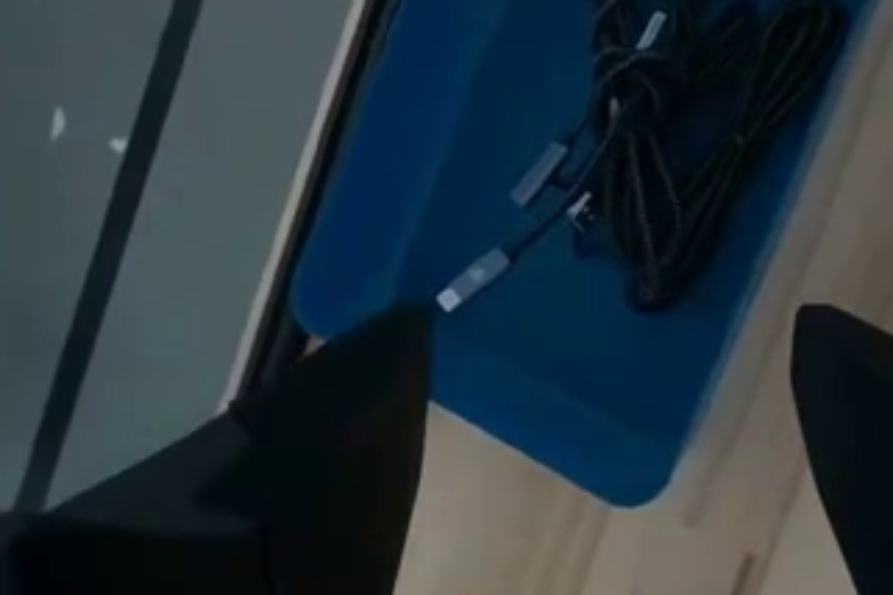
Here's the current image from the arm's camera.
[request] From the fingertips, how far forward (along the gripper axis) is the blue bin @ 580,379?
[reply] ~10.4 inches
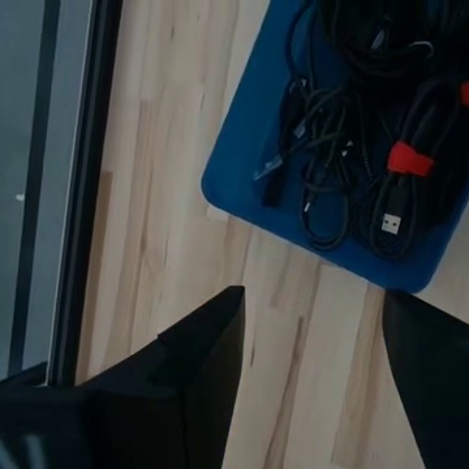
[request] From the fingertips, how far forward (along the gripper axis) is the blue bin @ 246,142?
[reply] ~10.1 inches
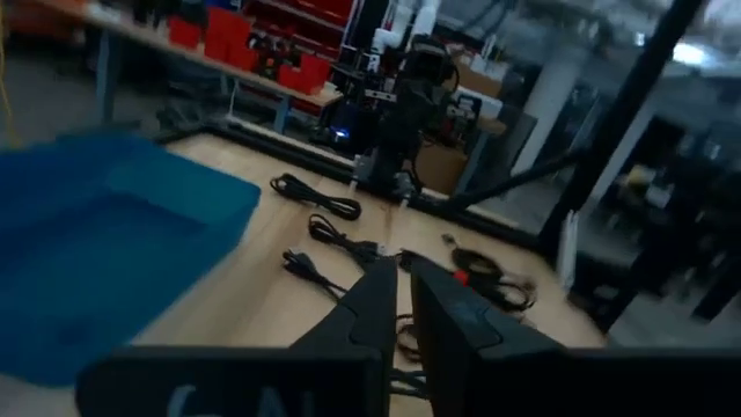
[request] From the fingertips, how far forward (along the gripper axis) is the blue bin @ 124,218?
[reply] ~11.0 inches
